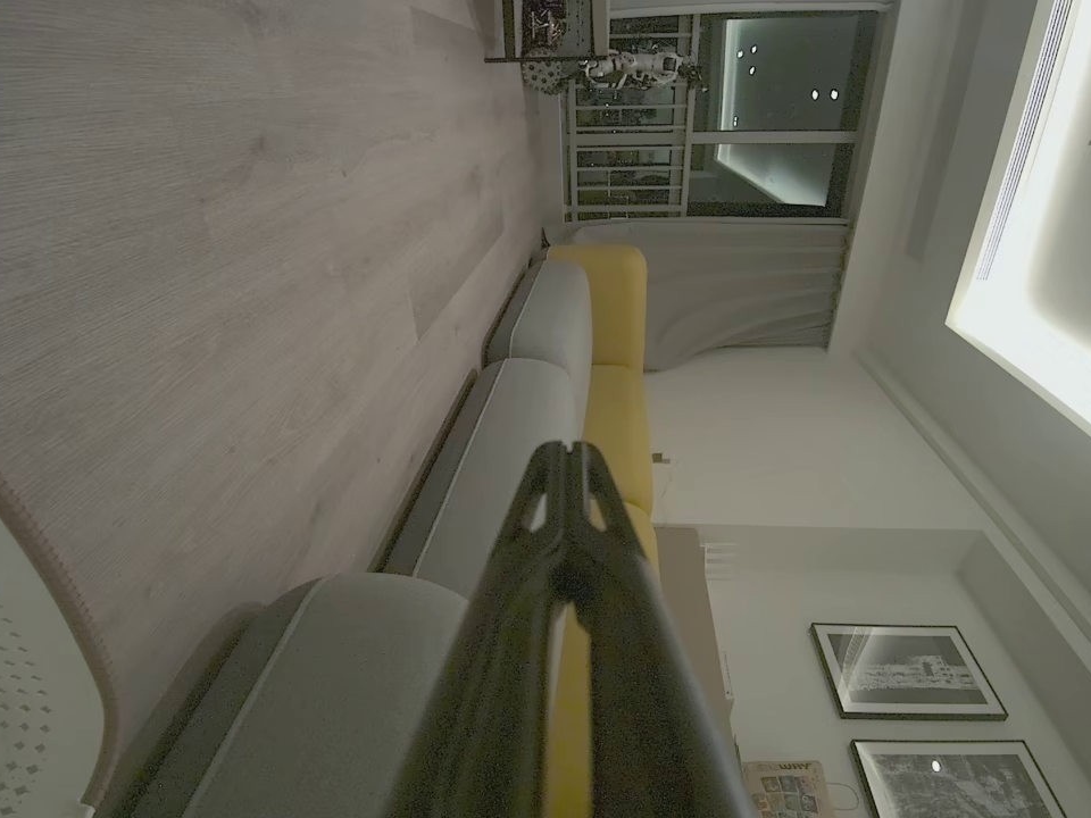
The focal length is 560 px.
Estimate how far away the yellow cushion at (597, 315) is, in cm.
305.9
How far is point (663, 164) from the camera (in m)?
3.793
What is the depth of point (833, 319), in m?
4.000
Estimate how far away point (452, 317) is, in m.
1.690
